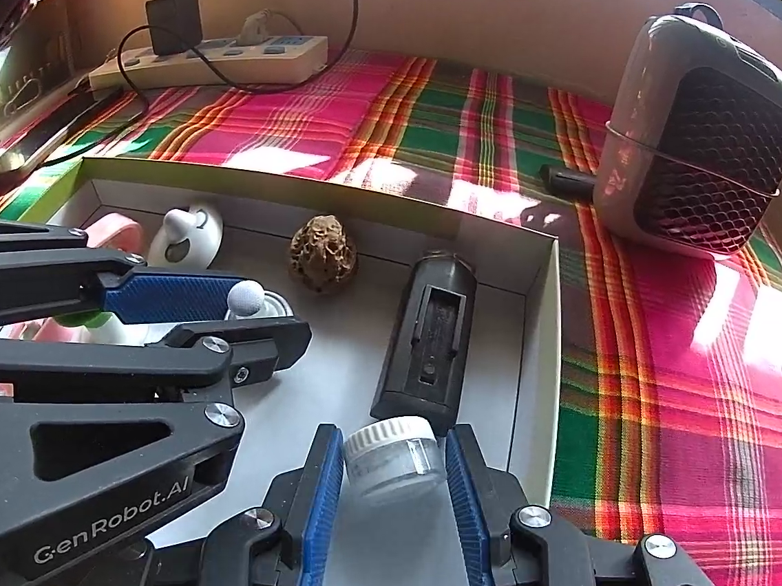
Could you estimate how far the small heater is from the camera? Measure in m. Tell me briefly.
Seen from the camera, the small heater lies at a depth of 0.139 m.
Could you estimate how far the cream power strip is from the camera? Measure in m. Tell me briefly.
Seen from the camera, the cream power strip lies at a depth of 0.285 m.
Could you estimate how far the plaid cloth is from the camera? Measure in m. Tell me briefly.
Seen from the camera, the plaid cloth lies at a depth of 0.146 m.
